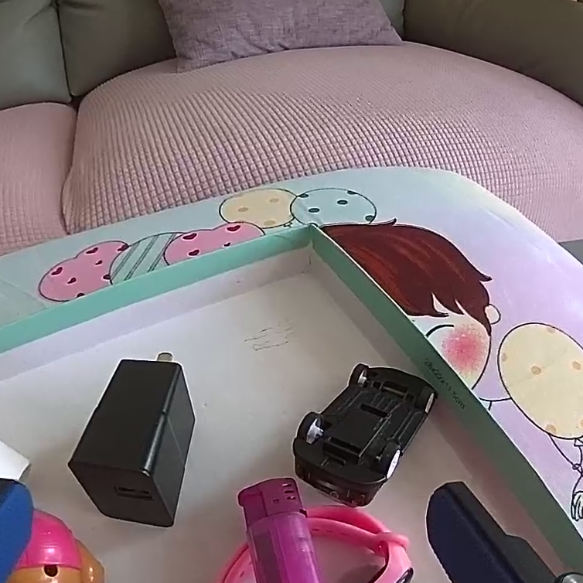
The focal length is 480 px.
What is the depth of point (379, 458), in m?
0.145
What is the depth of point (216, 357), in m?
0.229
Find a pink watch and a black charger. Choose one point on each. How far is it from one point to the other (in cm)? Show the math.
Pink watch: at (352, 526), depth ≈ 14.9 cm
Black charger: at (129, 459), depth ≈ 15.0 cm
Difference across the image ≈ 7.8 cm
Depth difference = 15.0 - 14.9 = 0.1 cm
Straight-line distance = sqrt(difference across the image^2 + depth difference^2) = sqrt(7.8^2 + 0.1^2) = 7.8 cm
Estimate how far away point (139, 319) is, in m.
0.244
